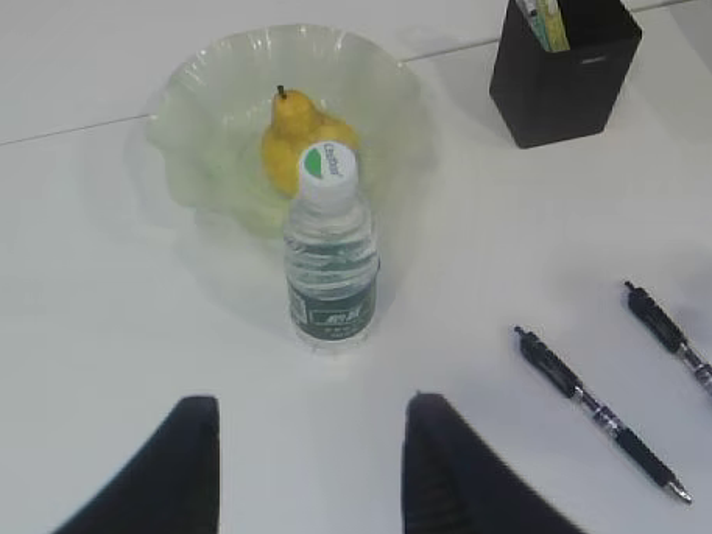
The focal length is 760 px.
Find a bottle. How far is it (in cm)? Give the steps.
Pixel: (332, 254)
Opposite edges: (286, 245), (376, 241)
Span in the image = √((376 - 286)² + (245 - 241)²) = 90 px
Actual span ≈ 5.3 cm
Distance from the camera = focal length × actual span / span in the image = 760 × 5.3 / 90 = 44.8 cm
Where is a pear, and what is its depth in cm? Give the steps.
Pixel: (301, 125)
Opposite edges: (262, 158), (325, 112)
Span in the image = √((325 - 262)² + (158 - 112)²) = 78 px
Actual span ≈ 5.9 cm
Distance from the camera = focal length × actual span / span in the image = 760 × 5.9 / 78 = 57.5 cm
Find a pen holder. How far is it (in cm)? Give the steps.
Pixel: (556, 95)
Opposite edges: (492, 75), (636, 45)
Span in the image = √((636 - 492)² + (75 - 45)²) = 147 px
Actual span ≈ 11.7 cm
Distance from the camera = focal length × actual span / span in the image = 760 × 11.7 / 147 = 60.5 cm
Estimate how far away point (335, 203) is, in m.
0.402
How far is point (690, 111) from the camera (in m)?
0.643
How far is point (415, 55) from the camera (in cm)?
69.8
